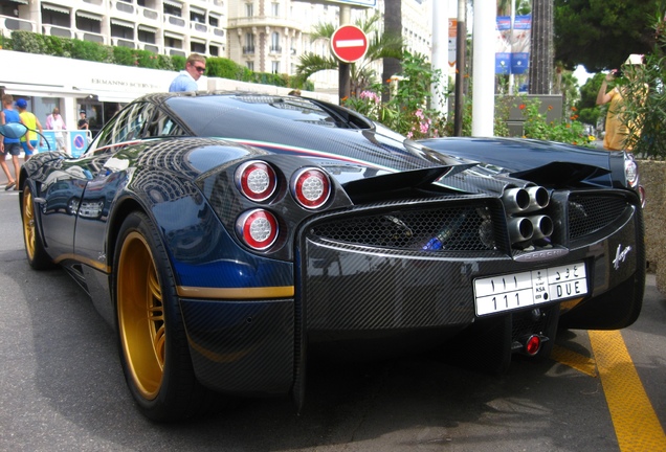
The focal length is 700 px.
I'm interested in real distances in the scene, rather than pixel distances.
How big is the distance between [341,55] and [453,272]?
25.8ft

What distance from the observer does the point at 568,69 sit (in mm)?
38656

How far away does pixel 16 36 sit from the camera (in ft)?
127

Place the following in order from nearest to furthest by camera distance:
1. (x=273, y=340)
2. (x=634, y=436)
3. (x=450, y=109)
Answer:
(x=273, y=340) → (x=634, y=436) → (x=450, y=109)

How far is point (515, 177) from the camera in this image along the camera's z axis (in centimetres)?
274

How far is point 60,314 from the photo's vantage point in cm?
399

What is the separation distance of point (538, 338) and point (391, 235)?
753 millimetres

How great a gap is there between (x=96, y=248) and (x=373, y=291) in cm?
147

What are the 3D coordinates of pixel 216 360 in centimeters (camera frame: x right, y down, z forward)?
(-35, 41, 210)

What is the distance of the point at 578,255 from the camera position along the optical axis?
8.27ft

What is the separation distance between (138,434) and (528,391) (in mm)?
1533

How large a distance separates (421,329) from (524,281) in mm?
437

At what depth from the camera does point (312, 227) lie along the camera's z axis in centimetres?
209

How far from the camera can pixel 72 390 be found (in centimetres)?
285

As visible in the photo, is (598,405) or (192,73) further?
(192,73)

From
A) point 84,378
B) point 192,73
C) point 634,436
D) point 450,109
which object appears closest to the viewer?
point 634,436

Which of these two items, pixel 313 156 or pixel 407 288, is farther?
pixel 313 156

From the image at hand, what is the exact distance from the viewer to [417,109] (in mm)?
8609

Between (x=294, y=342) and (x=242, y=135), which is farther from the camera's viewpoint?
(x=242, y=135)

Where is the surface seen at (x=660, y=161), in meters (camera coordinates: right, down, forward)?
(2.41, -0.48, 5.14)

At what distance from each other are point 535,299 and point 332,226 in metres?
0.78

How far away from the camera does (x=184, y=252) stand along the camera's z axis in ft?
7.07

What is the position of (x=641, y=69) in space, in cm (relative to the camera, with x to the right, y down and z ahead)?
(250, -127, 565)
